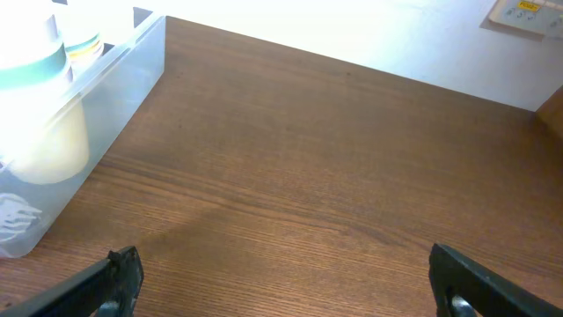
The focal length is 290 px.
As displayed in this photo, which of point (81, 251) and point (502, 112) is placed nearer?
point (81, 251)

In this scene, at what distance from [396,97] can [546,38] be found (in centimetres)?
29.8

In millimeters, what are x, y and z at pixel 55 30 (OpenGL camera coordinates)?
(-141, 80, -179)

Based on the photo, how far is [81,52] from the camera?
0.972 ft

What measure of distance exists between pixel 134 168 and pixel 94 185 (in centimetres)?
3.7

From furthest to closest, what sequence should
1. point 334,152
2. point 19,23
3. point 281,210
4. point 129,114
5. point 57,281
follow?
point 334,152
point 129,114
point 281,210
point 57,281
point 19,23

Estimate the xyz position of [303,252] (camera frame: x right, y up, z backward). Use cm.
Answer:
(2.3, -8.6, -25.8)

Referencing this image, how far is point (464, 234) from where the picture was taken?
316 millimetres

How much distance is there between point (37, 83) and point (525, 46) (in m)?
0.735

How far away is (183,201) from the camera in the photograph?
0.269 meters

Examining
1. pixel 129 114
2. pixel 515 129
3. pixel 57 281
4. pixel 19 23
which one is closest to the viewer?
pixel 19 23

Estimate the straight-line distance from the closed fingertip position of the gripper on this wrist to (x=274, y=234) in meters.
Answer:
0.174

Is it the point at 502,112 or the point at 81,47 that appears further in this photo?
the point at 502,112

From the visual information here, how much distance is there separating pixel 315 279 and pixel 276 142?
0.566 ft

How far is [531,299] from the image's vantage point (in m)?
0.061

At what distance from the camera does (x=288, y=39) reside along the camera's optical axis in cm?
57.8

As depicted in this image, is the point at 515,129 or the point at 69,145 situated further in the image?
the point at 515,129

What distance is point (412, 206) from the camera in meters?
0.330

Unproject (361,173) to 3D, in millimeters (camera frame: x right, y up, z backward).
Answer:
(102, -20, -351)

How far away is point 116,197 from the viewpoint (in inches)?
10.07

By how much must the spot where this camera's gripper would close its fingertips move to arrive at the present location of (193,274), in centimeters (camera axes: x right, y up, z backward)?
(-6.7, -5.7, -12.9)

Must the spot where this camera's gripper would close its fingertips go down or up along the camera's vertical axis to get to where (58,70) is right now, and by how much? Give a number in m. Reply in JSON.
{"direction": "up", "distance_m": 0.092}

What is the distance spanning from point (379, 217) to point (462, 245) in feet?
0.308

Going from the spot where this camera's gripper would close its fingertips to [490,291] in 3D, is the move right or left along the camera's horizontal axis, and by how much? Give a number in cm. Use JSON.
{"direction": "right", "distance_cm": 5.1}

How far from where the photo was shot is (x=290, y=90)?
45.8 centimetres

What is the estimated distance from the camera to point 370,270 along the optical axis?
0.259m

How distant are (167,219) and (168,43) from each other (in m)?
0.351
